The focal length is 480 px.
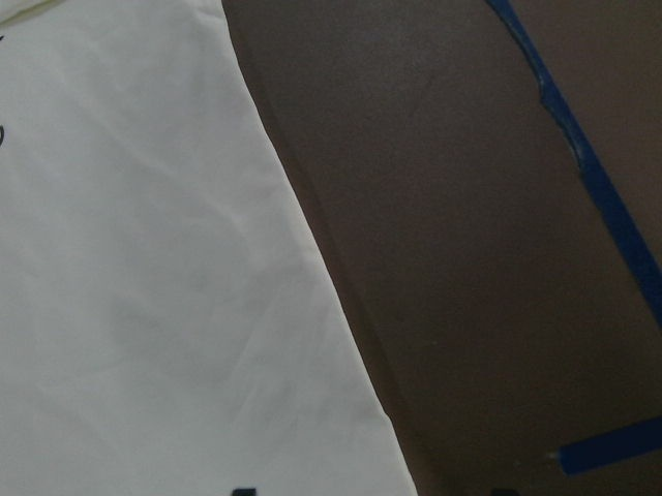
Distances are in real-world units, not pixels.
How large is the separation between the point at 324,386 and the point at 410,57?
0.530 ft

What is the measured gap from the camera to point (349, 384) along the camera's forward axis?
0.198 meters

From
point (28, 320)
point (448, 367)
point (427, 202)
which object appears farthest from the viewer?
point (28, 320)

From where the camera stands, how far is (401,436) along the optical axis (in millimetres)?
190

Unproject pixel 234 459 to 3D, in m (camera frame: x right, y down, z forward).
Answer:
(-0.041, 0.090, 0.202)

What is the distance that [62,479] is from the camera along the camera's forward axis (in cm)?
21.7

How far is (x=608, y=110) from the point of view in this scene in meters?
0.206

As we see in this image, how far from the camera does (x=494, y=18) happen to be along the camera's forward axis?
231 millimetres

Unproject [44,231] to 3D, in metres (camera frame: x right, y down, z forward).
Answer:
(-0.154, -0.008, 0.256)

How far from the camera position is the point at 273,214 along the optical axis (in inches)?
8.92

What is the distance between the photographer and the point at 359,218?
21.9 cm

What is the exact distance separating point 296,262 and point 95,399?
11.4cm

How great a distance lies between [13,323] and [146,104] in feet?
0.440

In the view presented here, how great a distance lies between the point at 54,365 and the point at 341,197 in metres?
0.162

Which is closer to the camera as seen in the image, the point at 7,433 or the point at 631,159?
the point at 631,159

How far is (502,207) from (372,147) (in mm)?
65

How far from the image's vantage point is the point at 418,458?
18.7 centimetres

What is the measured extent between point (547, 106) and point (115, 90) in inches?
9.00

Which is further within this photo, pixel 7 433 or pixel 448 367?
pixel 7 433

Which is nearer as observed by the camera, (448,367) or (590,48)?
(448,367)

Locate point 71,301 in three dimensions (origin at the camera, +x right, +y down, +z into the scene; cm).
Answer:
(-13.1, 2.8, 24.0)

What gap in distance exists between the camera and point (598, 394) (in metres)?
0.179

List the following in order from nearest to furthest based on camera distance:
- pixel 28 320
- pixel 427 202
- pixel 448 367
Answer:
1. pixel 448 367
2. pixel 427 202
3. pixel 28 320
